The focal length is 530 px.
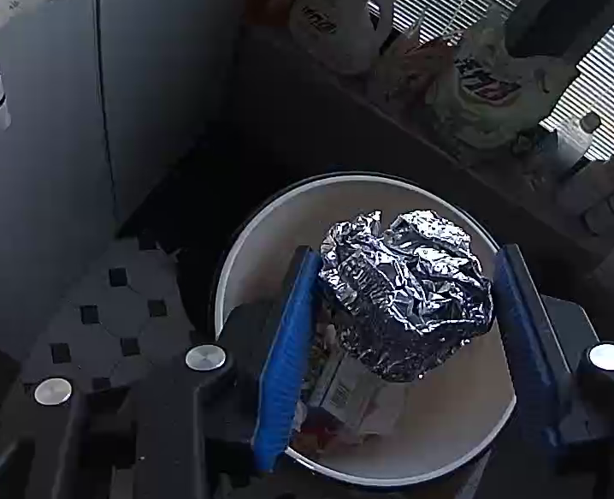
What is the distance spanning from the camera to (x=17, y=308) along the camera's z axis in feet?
2.411

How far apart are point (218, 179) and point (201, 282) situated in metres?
0.233

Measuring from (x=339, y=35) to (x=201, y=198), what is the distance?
490 mm

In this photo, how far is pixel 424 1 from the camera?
778 millimetres

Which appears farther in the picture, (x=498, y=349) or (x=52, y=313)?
(x=52, y=313)

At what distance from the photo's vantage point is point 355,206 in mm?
432

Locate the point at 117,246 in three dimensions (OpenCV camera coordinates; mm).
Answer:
(-392, 8, 1045)

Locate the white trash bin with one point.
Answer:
(251, 247)

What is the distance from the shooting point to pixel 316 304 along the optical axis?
125mm

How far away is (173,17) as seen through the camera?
62.0 cm

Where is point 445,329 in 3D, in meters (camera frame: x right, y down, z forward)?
(0.031, 0.019, 0.118)

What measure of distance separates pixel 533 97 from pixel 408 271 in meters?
0.711

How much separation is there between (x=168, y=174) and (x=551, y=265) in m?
0.771

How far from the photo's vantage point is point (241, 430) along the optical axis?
0.244 ft

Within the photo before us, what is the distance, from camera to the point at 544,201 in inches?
34.48

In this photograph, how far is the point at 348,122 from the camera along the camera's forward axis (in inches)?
36.10

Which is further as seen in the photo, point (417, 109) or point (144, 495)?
point (417, 109)
